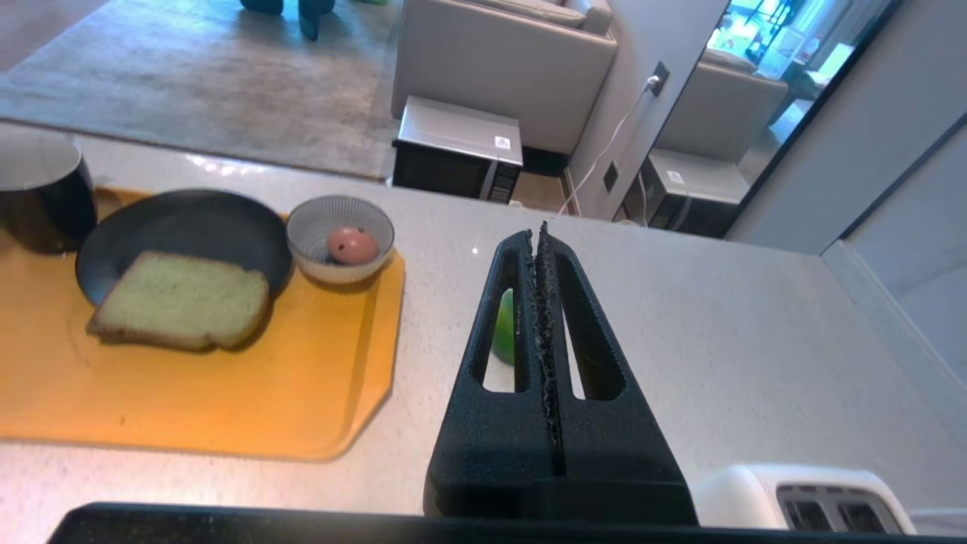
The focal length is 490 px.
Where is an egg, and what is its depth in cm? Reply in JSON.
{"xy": [353, 248], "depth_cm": 54.2}
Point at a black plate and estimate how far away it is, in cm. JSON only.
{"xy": [216, 225], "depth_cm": 54.9}
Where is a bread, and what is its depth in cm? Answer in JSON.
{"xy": [186, 303], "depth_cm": 45.5}
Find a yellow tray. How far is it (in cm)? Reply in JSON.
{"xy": [280, 399], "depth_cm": 45.0}
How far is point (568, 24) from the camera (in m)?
1.957
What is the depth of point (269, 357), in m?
0.476
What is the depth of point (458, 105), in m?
2.098
